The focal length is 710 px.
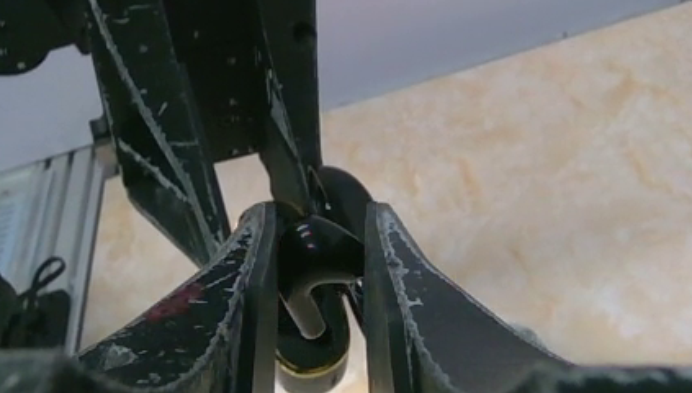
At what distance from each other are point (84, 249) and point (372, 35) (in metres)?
0.379

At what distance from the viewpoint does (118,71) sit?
8.56 inches

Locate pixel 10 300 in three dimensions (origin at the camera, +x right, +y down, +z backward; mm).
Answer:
(-263, 80, -562)

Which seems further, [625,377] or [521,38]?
[521,38]

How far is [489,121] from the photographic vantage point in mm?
692

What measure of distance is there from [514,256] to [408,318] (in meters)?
0.515

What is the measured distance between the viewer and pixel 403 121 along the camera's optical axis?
2.377ft

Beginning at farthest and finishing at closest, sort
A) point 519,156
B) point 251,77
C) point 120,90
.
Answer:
point 519,156
point 251,77
point 120,90

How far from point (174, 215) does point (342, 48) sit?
0.581m

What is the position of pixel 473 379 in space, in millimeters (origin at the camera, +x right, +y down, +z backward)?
(12, 17, -69)

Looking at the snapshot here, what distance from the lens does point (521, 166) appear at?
2.117 ft

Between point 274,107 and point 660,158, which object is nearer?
point 274,107

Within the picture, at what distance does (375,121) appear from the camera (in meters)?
0.736

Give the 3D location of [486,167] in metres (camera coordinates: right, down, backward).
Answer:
(0.130, -0.028, -0.656)

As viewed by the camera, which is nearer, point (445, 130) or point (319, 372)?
point (319, 372)

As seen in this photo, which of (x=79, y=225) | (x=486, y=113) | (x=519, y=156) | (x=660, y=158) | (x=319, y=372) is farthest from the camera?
(x=79, y=225)

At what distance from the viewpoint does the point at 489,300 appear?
56.8 cm

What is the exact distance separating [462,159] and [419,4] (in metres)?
0.196

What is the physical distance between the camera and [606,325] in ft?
1.738

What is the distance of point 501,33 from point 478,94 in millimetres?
120

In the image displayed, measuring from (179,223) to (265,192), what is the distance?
0.462 m

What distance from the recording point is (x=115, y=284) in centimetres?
68.6

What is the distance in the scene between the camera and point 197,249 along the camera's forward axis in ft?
0.726
